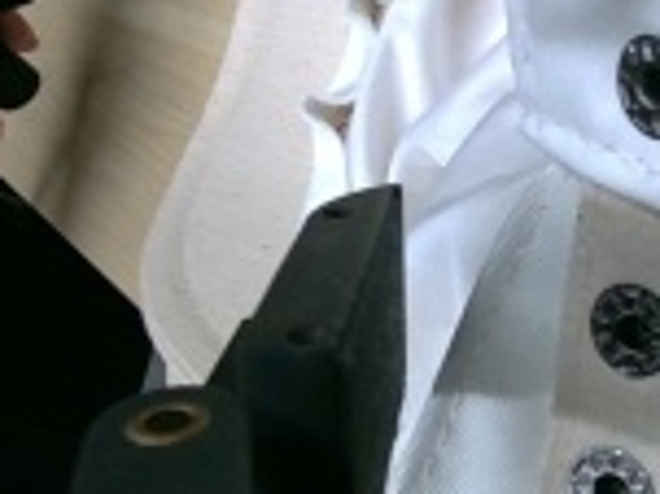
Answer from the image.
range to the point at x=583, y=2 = 0.080 meters.
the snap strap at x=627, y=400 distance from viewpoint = 0.083 meters.
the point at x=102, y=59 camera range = 0.451 meters.
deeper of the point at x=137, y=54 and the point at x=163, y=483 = The point at x=137, y=54.
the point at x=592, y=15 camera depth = 0.080 meters.
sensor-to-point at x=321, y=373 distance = 0.075 meters.
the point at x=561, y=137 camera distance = 0.087 meters.
